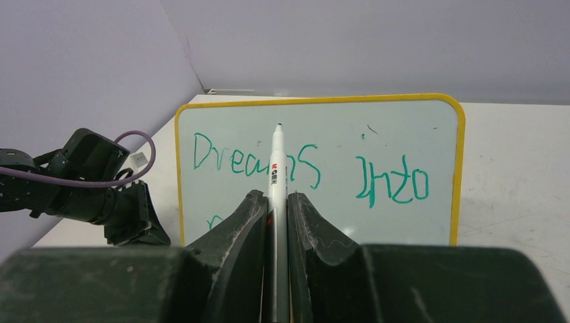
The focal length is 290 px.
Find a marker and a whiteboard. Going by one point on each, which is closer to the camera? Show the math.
Marker: pixel (275, 279), depth ≈ 10.5 cm
Whiteboard: pixel (374, 146), depth ≈ 29.2 cm
Depths: 10.5 < 29.2
Closer to the camera: marker
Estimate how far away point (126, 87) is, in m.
0.783
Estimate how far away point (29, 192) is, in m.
0.331
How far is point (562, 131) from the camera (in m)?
0.505
